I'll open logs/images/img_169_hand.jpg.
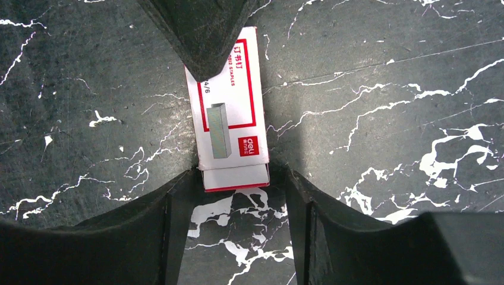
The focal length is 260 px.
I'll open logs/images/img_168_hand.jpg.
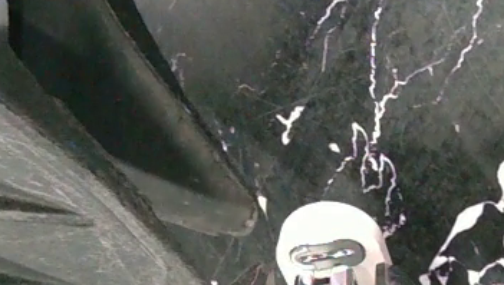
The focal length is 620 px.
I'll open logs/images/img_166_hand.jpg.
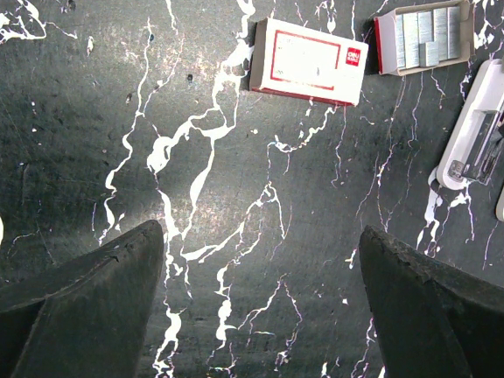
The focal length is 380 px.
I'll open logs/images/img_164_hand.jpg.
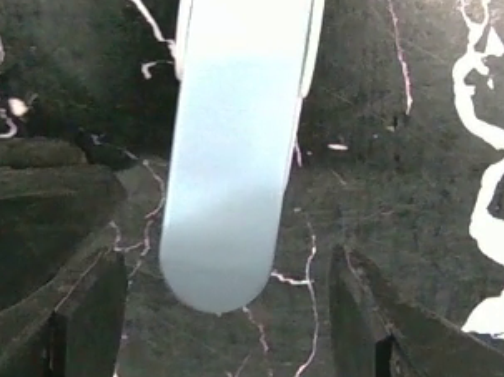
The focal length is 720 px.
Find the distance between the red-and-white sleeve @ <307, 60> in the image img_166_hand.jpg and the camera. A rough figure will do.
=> 214 millimetres
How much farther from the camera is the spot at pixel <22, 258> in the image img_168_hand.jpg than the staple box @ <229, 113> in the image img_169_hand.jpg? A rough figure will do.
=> 23 millimetres
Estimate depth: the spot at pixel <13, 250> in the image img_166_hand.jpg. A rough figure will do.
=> 193 millimetres
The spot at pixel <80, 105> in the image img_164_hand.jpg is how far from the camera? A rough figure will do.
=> 178 millimetres
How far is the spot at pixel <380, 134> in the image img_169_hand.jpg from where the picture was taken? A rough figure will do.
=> 148 millimetres
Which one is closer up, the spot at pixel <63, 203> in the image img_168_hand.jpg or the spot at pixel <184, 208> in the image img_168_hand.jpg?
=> the spot at pixel <63, 203> in the image img_168_hand.jpg
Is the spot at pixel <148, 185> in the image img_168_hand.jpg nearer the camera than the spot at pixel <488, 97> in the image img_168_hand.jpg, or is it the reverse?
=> the spot at pixel <488, 97> in the image img_168_hand.jpg
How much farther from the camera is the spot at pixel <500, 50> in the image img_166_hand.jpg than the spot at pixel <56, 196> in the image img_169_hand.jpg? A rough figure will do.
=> 137 millimetres
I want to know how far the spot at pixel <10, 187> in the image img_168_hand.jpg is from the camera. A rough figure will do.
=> 144 millimetres
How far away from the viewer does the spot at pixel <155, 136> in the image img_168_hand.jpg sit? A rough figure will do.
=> 178 millimetres
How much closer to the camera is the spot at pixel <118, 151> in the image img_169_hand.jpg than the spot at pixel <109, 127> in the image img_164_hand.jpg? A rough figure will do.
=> 30 millimetres
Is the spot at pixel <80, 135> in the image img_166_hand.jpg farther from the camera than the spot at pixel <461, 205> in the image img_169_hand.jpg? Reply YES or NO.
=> YES
